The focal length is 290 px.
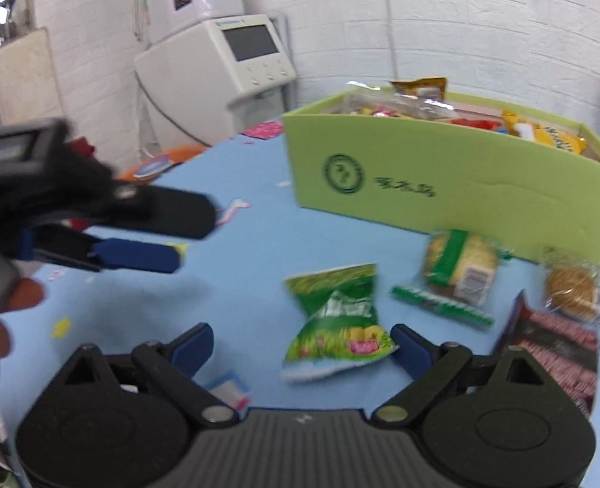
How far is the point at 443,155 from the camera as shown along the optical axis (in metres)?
0.182

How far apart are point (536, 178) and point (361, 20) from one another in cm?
65.4

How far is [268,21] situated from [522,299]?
0.856 meters

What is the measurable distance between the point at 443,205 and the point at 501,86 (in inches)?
21.23

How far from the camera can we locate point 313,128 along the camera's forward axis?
228 mm

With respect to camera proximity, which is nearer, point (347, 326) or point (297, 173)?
point (347, 326)

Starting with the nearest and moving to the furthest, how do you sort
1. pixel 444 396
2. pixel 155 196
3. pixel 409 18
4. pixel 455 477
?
1. pixel 455 477
2. pixel 444 396
3. pixel 155 196
4. pixel 409 18

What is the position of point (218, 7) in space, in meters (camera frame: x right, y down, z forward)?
(-0.208, -0.593, 0.549)

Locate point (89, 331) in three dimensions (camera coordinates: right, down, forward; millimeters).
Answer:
(-177, 71, 196)

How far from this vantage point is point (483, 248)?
0.171 meters

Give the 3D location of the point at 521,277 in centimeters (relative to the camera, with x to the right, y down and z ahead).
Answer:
(16.0, 2.3, 17.1)

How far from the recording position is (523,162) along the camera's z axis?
0.148m

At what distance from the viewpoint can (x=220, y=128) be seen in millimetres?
711

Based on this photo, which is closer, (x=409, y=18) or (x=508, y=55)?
(x=508, y=55)

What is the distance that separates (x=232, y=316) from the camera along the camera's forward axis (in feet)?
0.628

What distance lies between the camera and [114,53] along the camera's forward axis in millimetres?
716

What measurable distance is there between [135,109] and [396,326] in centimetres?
110.9

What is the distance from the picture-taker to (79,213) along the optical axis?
0.250 feet

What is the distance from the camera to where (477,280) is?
15.4cm

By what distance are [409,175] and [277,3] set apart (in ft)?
2.536

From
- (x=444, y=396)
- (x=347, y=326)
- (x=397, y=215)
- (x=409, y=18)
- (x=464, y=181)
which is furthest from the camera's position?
(x=409, y=18)

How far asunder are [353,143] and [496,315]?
16.0 cm

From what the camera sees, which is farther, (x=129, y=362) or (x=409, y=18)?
(x=409, y=18)
